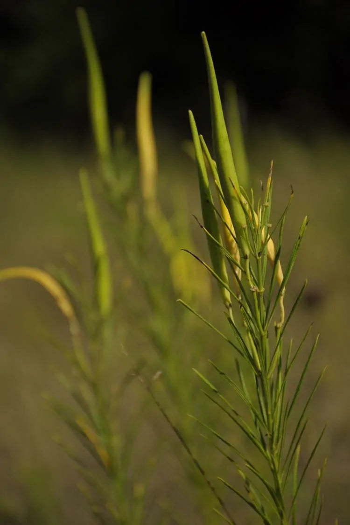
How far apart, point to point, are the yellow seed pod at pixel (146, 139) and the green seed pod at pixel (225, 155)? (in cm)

About 20.2 cm

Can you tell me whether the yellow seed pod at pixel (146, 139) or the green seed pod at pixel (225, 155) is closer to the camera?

The green seed pod

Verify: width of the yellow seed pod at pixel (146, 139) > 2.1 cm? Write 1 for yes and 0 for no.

0

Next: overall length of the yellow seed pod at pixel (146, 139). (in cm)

About 7.6 cm

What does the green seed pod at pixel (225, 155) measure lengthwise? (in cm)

About 8.1 cm

